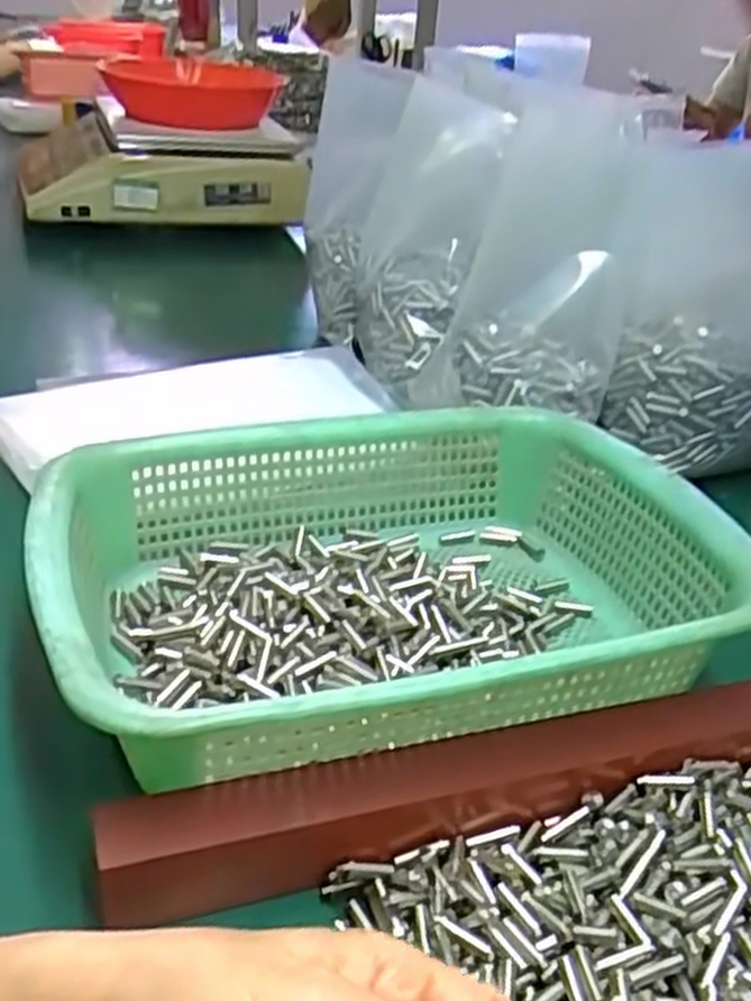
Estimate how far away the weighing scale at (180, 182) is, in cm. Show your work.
Edges: (17, 167), (311, 171)
True span: about 37.2 cm
Apparent span = sqrt((311 - 17)^2 + (171 - 167)^2) = 294 px
Focal length: about 890 px
Depth = focal length * true span / apparent span = 890 * 37.2 / 294 = 112.6 cm
